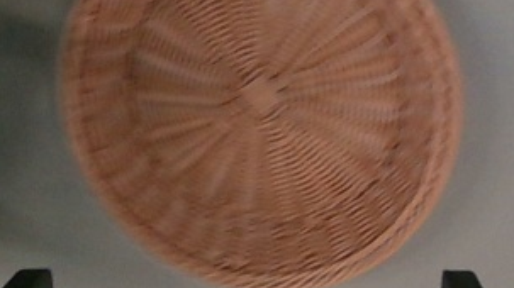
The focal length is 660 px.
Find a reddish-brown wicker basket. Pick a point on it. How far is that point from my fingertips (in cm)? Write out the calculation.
Where the fingertips would meet: pixel (252, 280), depth ~ 16.3 cm
Reddish-brown wicker basket: pixel (258, 92), depth ~ 50.5 cm
Forward = object depth - fingertip depth = 50.5 - 16.3 = 34.2 cm
Right of the fingertips ~ -2.1 cm
Down from the fingertips ~ -3.5 cm
Distance = sqrt(forward**2 + right**2 + down**2) = sqrt(34.2**2 + (-2.1)**2 + (-3.5)**2) = 34.4 cm
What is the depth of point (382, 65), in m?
0.485
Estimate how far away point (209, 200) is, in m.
0.536
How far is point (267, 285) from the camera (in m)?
0.500
